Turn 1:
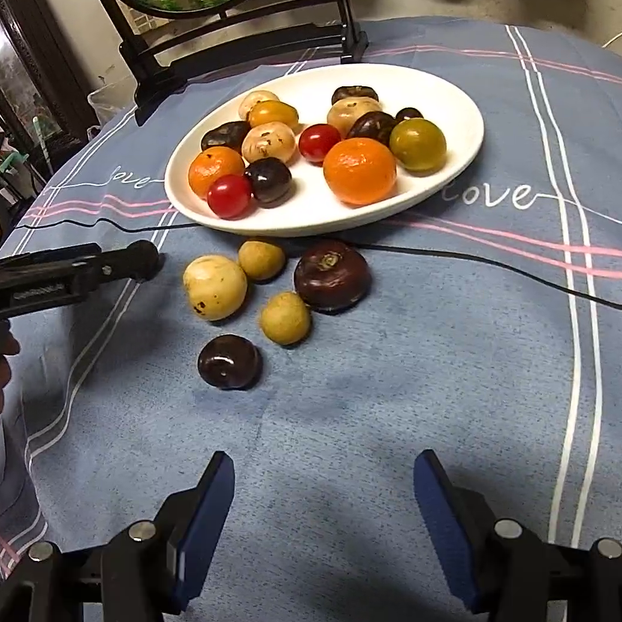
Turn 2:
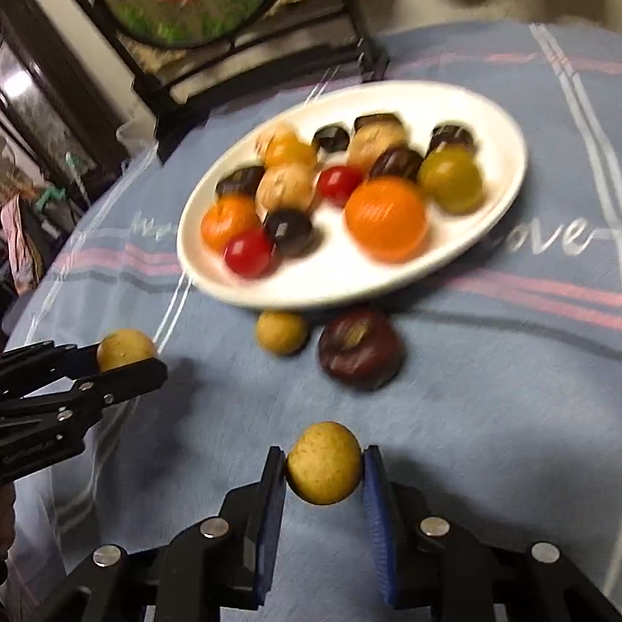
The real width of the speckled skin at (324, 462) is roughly 24 millimetres.
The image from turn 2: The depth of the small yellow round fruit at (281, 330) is 194 millimetres.
